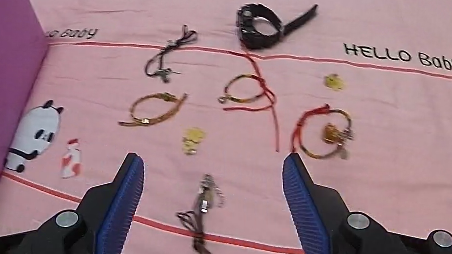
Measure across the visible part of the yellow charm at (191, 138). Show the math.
Physical size ≈ 3.3 cm
Endpoints: (184, 154), (197, 128)
Size in pixels = √((197 - 184)² + (154 - 128)²) = 29 px
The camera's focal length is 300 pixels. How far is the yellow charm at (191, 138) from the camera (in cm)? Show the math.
Distance from the camera = focal length × physical size / size in pixels = 300 × 3.3 / 29 = 34.1 cm
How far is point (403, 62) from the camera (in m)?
0.360
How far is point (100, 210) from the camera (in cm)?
8.2
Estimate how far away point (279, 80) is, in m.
0.371
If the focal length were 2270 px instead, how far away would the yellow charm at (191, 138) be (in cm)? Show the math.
Distance from the camera = focal length × physical size / size in pixels = 2270 × 3.3 / 29 = 258.3 cm
